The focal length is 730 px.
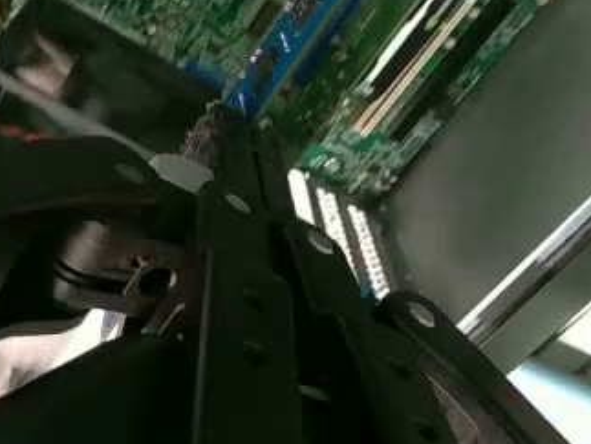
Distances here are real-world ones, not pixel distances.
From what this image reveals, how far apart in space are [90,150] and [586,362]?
19.31 inches

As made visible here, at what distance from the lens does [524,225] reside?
0.964 ft

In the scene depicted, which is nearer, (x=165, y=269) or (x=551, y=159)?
(x=165, y=269)

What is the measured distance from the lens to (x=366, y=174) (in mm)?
417

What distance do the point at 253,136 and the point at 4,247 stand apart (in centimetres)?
7.7

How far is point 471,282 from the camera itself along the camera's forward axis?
1.010 feet

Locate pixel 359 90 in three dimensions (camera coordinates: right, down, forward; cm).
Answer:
(2.6, -5.6, 31.5)

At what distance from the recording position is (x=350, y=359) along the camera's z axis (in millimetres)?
99

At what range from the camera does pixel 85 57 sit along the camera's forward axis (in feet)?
0.89

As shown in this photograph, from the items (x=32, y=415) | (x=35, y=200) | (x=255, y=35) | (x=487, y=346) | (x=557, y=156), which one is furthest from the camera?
(x=255, y=35)

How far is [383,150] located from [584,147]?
135mm

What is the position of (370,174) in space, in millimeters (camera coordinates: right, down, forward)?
(41, -27, 417)

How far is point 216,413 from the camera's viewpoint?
74mm

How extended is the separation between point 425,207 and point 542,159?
3.21 inches

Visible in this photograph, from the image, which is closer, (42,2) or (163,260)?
(163,260)

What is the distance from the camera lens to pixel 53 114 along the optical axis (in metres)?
0.23

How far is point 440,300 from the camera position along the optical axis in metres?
0.32

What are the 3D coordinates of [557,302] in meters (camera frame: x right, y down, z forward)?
(0.091, 0.028, 0.273)

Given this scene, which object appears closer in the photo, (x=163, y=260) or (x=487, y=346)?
(x=163, y=260)

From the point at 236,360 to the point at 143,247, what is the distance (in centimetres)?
3.5

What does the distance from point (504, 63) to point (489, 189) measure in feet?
0.27

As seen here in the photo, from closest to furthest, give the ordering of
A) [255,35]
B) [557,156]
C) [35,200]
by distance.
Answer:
1. [35,200]
2. [557,156]
3. [255,35]

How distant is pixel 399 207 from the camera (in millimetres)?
407
